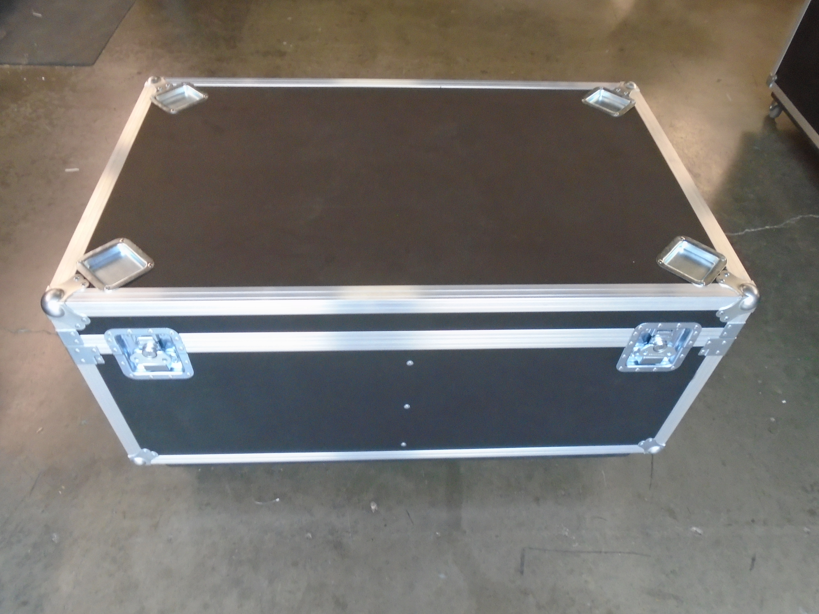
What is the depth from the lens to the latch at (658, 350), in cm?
101.5
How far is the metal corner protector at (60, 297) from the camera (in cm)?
90.7
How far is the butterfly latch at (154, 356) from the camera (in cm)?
96.6
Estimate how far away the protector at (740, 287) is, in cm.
96.6
